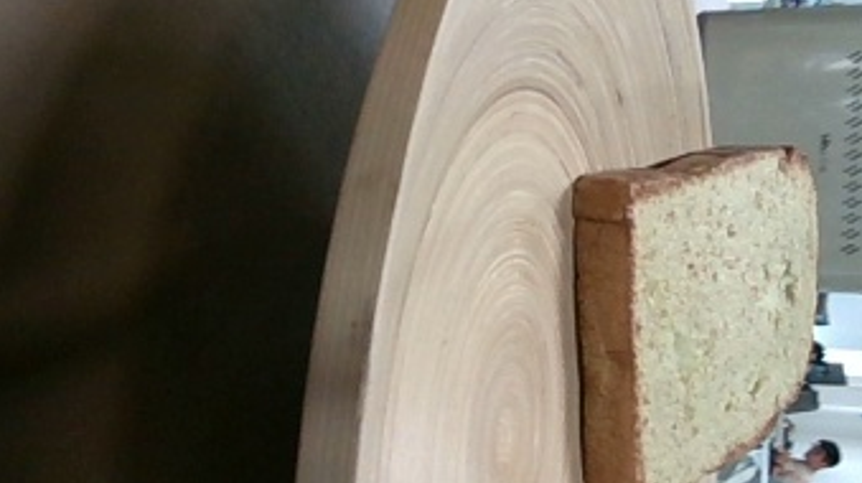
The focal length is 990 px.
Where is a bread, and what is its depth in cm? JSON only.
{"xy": [692, 245], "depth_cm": 31.0}
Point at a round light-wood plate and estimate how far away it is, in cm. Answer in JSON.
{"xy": [540, 59], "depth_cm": 24.1}
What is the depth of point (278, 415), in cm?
21.0
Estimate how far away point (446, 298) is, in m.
0.213
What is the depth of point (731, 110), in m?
0.825
